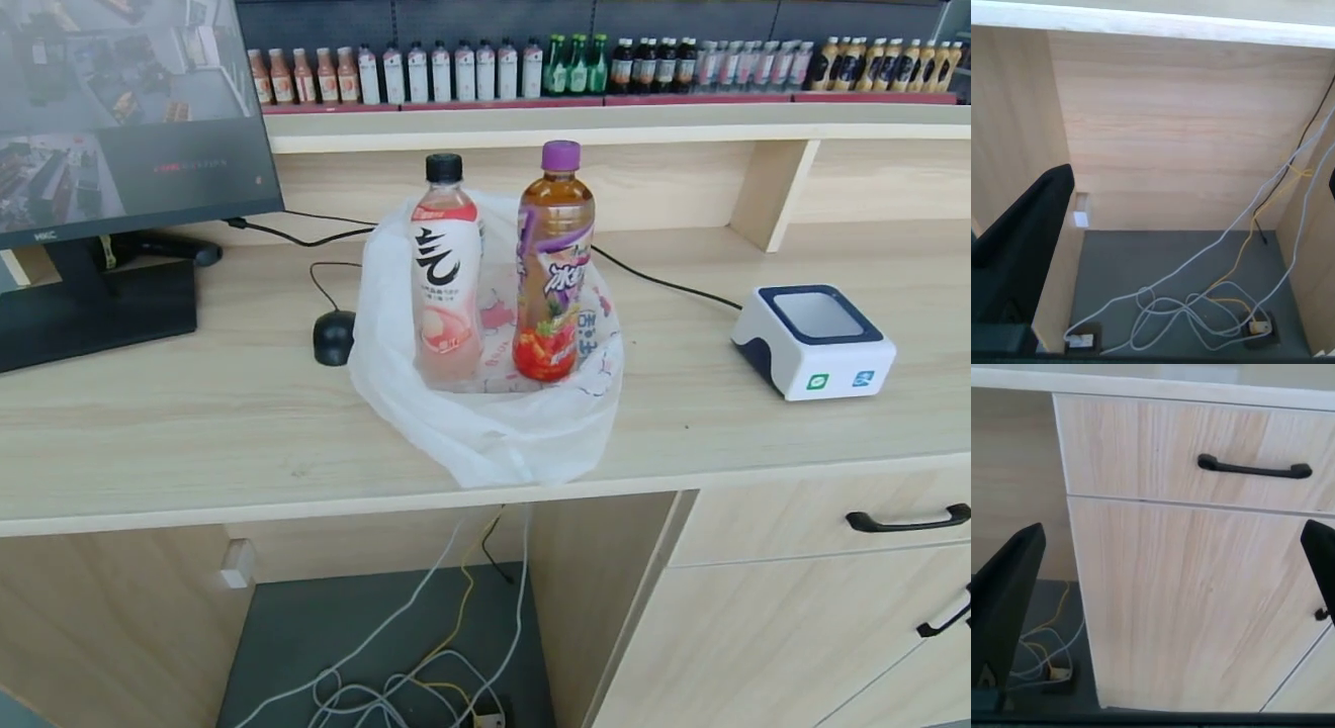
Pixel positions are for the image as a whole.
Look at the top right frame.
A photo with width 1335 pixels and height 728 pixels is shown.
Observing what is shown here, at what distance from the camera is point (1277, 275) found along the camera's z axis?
115.6 cm

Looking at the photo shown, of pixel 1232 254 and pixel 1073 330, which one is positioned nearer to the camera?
pixel 1073 330

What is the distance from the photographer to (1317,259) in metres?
0.980

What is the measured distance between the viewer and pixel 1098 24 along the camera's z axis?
0.250m

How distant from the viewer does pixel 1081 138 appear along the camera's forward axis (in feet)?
3.155

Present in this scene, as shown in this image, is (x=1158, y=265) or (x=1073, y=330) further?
(x=1158, y=265)

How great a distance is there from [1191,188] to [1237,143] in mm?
222

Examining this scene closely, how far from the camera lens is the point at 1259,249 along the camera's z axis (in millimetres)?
1215

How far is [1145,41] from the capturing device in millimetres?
782

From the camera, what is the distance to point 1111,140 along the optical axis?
0.969 meters

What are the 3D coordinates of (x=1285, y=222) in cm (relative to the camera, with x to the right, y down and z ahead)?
(47.6, 14.8, 117.9)

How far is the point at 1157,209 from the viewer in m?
1.187

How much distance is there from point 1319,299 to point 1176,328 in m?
0.439

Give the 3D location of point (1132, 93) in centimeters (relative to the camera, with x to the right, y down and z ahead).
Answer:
(-4.9, -22.0, 86.6)

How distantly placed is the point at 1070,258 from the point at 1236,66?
0.726 meters

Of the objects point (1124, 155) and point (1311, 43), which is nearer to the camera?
point (1311, 43)

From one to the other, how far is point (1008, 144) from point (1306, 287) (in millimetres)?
947
